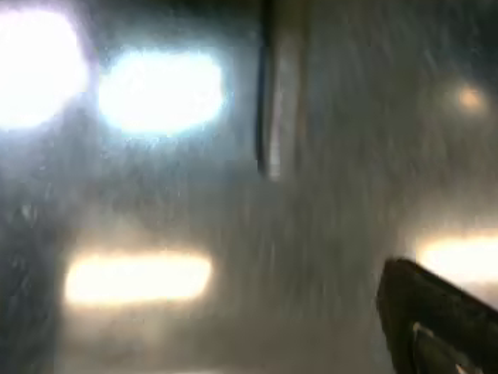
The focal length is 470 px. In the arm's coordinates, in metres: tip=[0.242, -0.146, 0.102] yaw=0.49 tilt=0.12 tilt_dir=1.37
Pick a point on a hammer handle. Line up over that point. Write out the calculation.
Hammer handle: pixel (282, 78)
Where the gripper would land: (172, 104)
Gap right in the picture ≈ 0.045 m
Gap up in the picture ≈ 0.011 m
Picture right, in the arm's axes = (cos(yaw), sin(yaw)) = (cos(0.49), sin(0.49)) = (0.882, 0.471)
Picture up, in the arm's axes = (-sin(yaw), cos(yaw)) = (-0.471, 0.882)
Move = gap right * picture right + gap up * picture up = 0.045 * (0.882, 0.471) + 0.011 * (-0.471, 0.882) = (0.035, 0.031) m
Goal = tip + move = (0.242, -0.146) + (0.035, 0.031) = (0.277, -0.115) m
Length of the move = sqrt(0.035^2 + 0.031^2) = 0.047 m
Lined up to begin with (within 0.02 m)? 0.047 >= 0.02, so no
